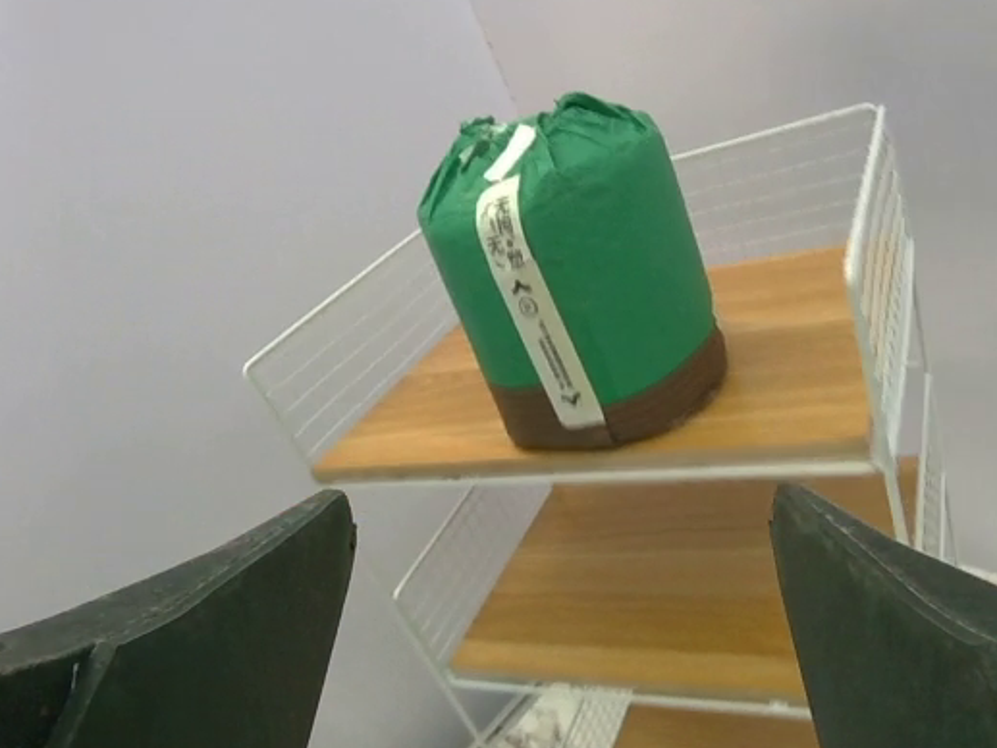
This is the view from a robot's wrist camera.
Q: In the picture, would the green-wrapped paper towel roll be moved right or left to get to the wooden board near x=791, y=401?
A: right
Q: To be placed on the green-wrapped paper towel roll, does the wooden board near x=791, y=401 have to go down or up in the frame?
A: up
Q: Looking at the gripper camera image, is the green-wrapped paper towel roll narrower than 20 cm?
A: Yes
